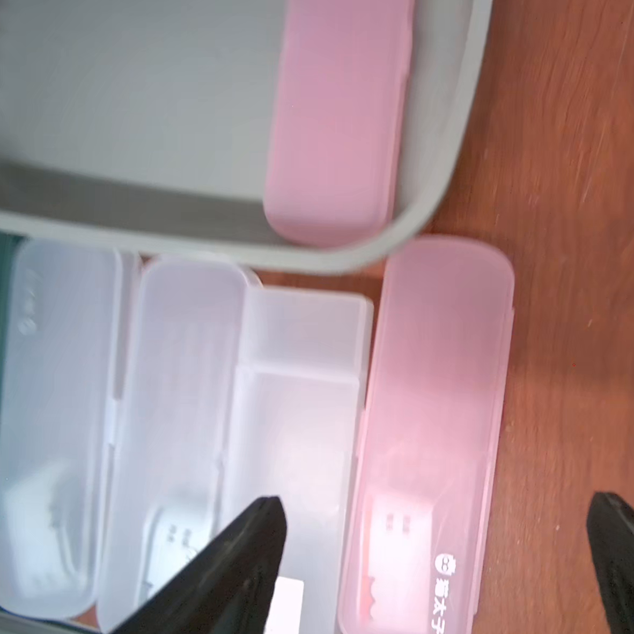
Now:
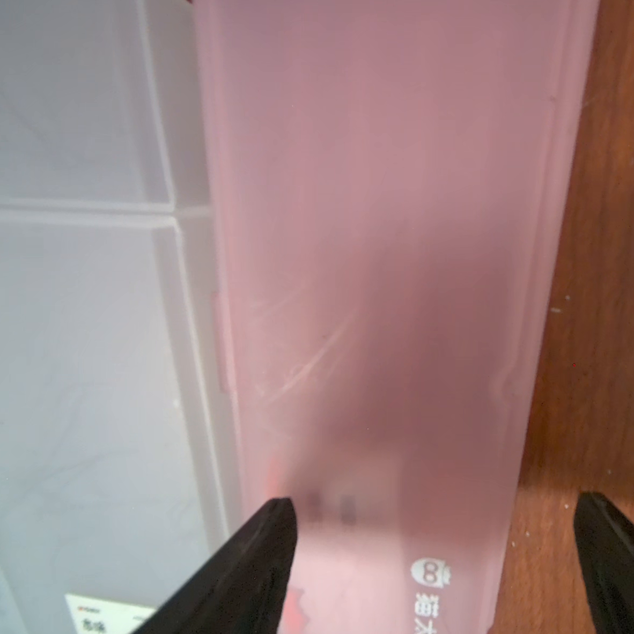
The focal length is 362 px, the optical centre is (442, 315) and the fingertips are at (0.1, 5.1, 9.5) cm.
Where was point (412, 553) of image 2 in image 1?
[436, 551]
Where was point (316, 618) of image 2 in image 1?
[378, 599]
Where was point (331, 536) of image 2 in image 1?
[395, 544]
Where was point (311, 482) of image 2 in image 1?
[390, 508]
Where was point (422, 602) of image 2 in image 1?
[439, 586]
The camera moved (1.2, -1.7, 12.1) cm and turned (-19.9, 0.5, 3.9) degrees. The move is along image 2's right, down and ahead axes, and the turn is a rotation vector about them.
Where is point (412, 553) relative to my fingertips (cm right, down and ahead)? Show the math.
Match in image 1: (436, 551)
Lens distortion: small
Without the rotation = (436, 551) rotated by (19.9, -0.5, -3.9) degrees = (444, 400)
Disparity in y = 400 - 553 = -153 px
Pixels from centre = 400 - 315 = 85 px
Depth = (focal length * move down - pixels from centre * move ahead) / disparity = (362 * (-1.7) - 85 * 12.1) / (-153) = (-615.4 - 1028.5) / (-153) = -1643.9 / (-153) = 10.7 cm
Right of the camera ≈ -0.9 cm
Down from the camera ≈ 6.6 cm
Offset = (right, down, depth) - fingertips = (-0.9, 6.6, 10.7) - (0.1, 5.1, 9.5) = (-1.0, 1.5, 1.2) cm
Between the fingers? no
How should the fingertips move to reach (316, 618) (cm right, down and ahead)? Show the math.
Match in image 1: (378, 599)
Lens distortion: small
Without the rotation = (378, 599) rotated by (19.9, -0.5, -3.9) degrees = (398, 437)
Disparity in y = 437 - 618 = -181 px
Pixels from centre = 437 - 315 = 122 px
Depth = (focal length * move down - pixels from centre * move ahead) / disparity = (362 * (-1.7) - 122 * 12.1) / (-181) = (-615.4 - 1476.2) / (-181) = -2091.6 / (-181) = 11.6 cm
Right of the camera ≈ -4.0 cm
Down from the camera ≈ 9.1 cm
Offset = (right, down, depth) - fingertips = (-4.0, 9.1, 11.6) - (0.1, 5.1, 9.5) = (-4.1, 4.0, 2.1) cm
Between the fingers? no
